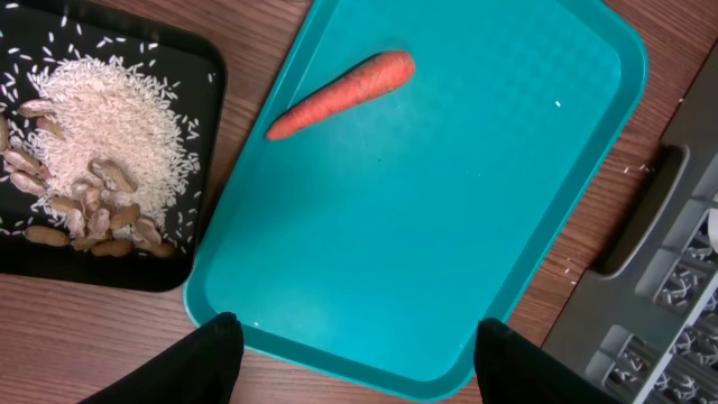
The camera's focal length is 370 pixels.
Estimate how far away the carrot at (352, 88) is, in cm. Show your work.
Physical size ≈ 12.6 cm
Edges: (265, 132), (411, 59)
Size in the image = √((411 - 265)² + (132 - 59)²) = 163 px
Depth = focal length · physical size / size in the image = 370 · 12.6 / 163 = 28.6 cm
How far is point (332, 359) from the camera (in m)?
0.35
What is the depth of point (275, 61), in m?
0.28
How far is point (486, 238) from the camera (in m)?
0.36
